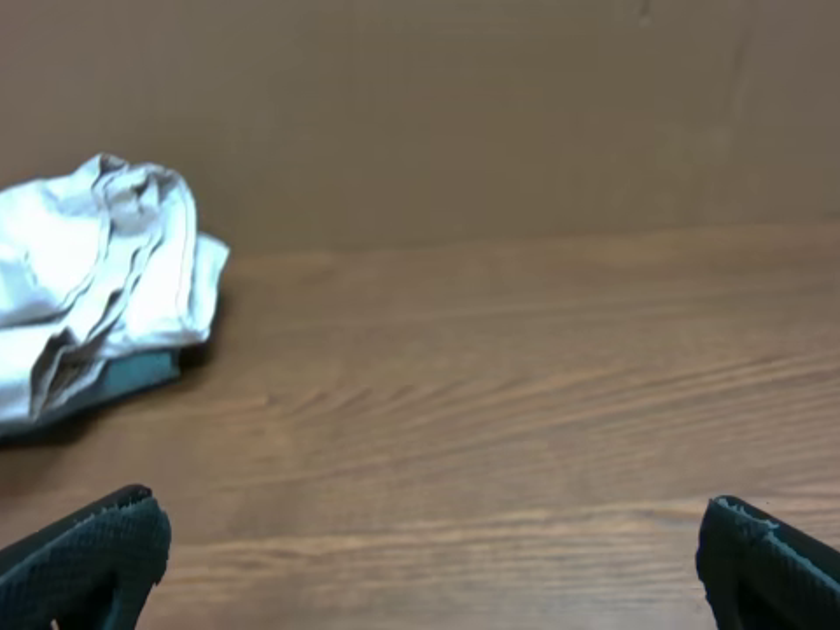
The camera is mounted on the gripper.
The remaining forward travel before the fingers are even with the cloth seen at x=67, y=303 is 25.9 cm.
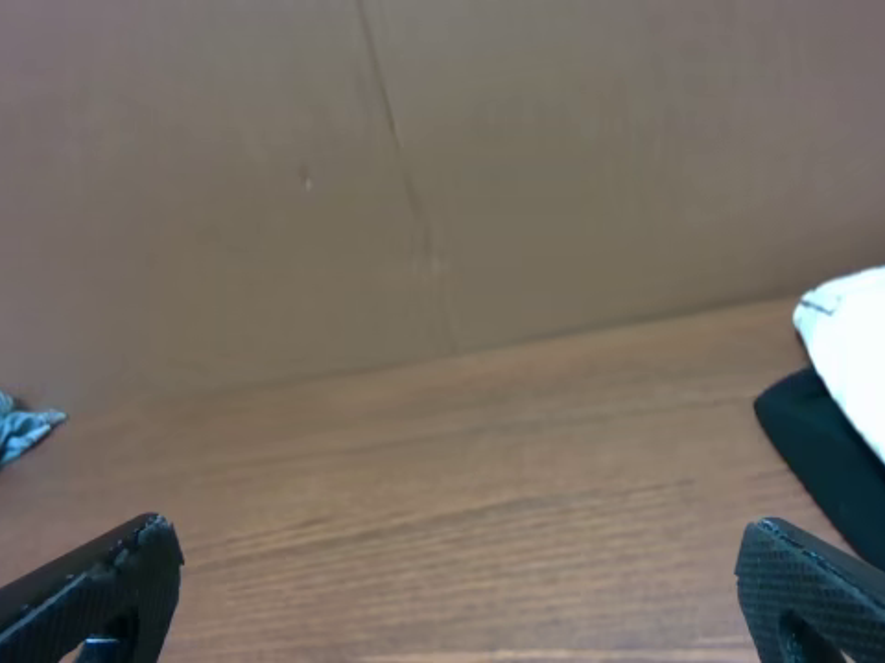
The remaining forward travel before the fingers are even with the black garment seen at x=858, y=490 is 19.3 cm.
